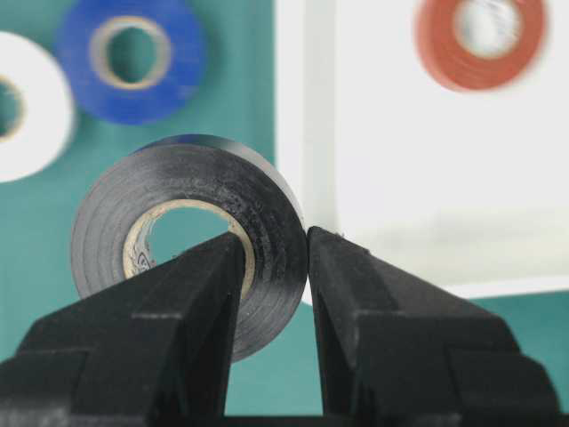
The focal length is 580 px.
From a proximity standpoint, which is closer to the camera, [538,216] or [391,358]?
[391,358]

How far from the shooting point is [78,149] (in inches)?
12.24

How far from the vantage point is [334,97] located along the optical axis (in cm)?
32.7

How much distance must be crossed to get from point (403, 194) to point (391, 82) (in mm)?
66

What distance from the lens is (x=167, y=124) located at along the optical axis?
316 millimetres

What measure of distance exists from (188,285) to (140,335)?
0.075 feet

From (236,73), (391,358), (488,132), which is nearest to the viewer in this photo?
(391,358)

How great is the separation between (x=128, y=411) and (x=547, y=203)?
0.346 m

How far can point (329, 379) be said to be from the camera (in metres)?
0.125

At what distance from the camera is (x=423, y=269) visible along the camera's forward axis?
34.0cm

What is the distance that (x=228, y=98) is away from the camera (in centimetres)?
31.8

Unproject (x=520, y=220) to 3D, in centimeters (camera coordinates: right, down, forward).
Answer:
(15.0, -0.2, 36.3)

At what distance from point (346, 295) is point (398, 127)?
25.3 centimetres

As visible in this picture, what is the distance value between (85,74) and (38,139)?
40 mm

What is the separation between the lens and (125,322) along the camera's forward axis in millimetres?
86

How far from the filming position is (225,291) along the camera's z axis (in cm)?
12.9

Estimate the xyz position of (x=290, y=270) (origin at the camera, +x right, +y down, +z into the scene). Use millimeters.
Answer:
(2, 13, 152)

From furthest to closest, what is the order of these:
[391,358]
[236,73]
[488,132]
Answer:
[488,132] → [236,73] → [391,358]

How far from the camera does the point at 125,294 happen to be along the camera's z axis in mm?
98

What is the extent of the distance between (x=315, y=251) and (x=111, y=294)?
0.173 ft

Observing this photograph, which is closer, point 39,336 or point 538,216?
point 39,336

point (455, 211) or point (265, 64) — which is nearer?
point (265, 64)

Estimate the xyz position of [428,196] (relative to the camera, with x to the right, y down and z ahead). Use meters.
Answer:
(0.088, -0.016, 0.349)
